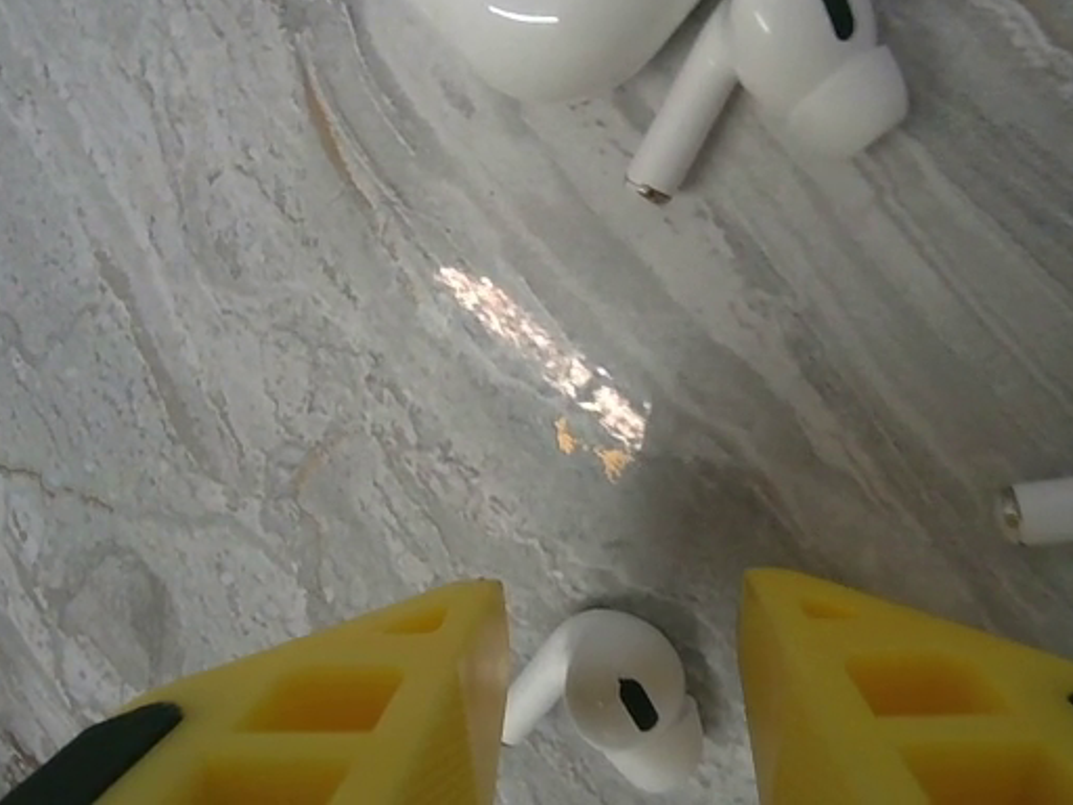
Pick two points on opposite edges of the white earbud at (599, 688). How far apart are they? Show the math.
Physical size ≈ 2.4 cm
Opposite edges: (528, 663), (700, 724)
Apparent size = √((700 − 528)² + (724 − 663)²) = 182 px
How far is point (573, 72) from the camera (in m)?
0.09
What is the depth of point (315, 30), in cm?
11.8
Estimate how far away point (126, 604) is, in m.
0.16
